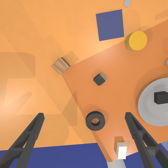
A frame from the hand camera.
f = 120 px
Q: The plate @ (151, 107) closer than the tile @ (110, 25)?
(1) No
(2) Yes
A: 1
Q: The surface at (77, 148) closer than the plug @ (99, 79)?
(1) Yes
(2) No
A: 2
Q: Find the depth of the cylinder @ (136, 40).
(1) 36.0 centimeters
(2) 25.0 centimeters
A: 1
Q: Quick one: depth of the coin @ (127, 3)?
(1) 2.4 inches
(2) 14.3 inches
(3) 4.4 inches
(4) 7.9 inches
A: 2
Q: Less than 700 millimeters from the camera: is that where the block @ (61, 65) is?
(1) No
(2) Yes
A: 2
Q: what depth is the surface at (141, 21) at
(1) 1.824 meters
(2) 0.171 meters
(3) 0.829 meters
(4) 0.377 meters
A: 4
